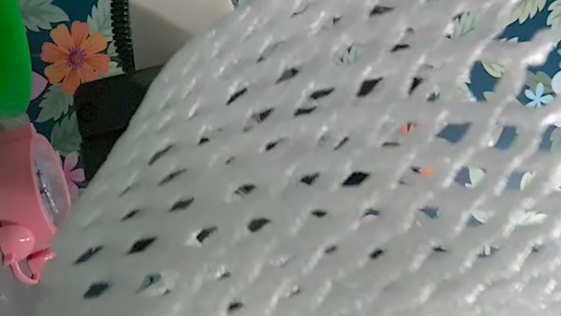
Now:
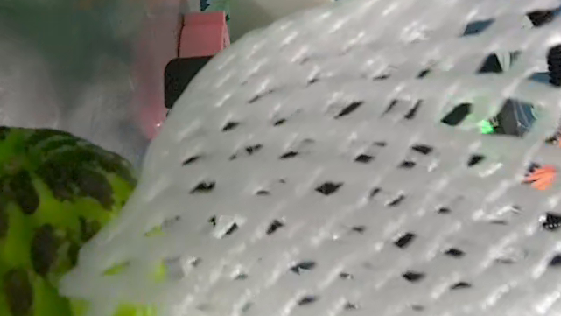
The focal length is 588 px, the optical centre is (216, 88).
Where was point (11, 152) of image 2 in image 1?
out of view
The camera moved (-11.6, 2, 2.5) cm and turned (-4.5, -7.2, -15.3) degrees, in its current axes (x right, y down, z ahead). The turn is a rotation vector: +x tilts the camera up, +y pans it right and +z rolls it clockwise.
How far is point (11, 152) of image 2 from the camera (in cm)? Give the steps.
Same point in image 1: out of view, so can't triangulate
Depth by eye: about 12.7 cm
